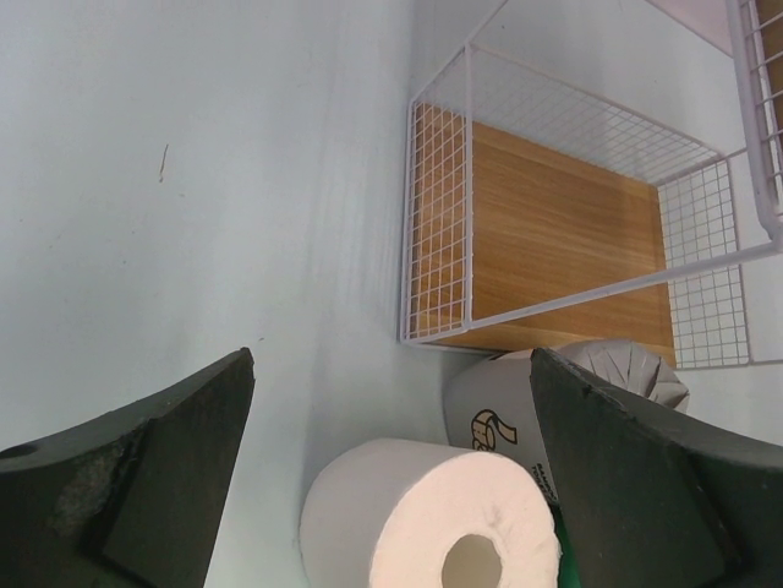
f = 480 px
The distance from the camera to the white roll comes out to 215 mm.
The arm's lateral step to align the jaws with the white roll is 4 mm right.
